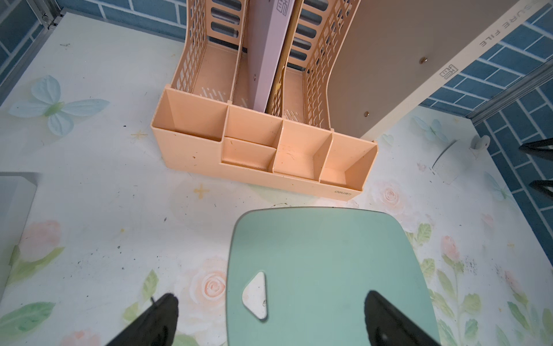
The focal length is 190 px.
From where this photo was taken, how far away is the spot at x=239, y=258?
284 millimeters.

In the actual world, the spot at x=227, y=65 is how far from the spot at x=217, y=16?
86 millimeters.

Of the spot at x=465, y=152 and the spot at x=456, y=334, which lies nearer to the camera?
The spot at x=456, y=334.

Which of the spot at x=476, y=107 and the spot at x=373, y=233 is the camera farther from?
The spot at x=476, y=107.

Measure how far the spot at x=465, y=152 and the spot at x=373, y=233 are from each other.
437 millimeters.

What's the depth of the spot at x=217, y=16 in this frame?
405 millimeters.

